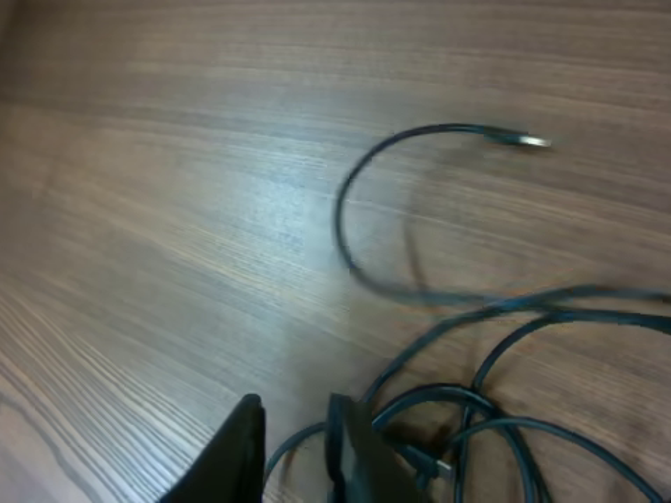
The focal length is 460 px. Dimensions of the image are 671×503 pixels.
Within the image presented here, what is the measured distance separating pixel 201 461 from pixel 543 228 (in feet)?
1.00

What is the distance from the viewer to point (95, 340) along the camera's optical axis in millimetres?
450

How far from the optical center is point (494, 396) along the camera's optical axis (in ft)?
1.01

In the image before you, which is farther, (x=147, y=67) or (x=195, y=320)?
(x=147, y=67)

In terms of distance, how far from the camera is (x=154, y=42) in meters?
0.52

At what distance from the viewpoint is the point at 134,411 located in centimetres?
41.3

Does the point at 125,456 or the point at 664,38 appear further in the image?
the point at 125,456

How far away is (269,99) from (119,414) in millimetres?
335

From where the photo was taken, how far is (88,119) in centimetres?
53.3

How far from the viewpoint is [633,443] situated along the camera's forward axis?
10.90 inches

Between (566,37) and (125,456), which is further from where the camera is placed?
(125,456)

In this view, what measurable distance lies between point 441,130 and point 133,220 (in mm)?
320

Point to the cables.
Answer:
(529, 299)

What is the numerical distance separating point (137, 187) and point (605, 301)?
434 mm

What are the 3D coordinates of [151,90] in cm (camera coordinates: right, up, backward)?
(-21.0, 18.4, -50.0)

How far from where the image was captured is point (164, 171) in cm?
46.4

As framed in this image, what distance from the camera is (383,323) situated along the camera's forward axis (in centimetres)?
34.6

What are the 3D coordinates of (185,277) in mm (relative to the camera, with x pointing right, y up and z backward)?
(-144, -25, -424)
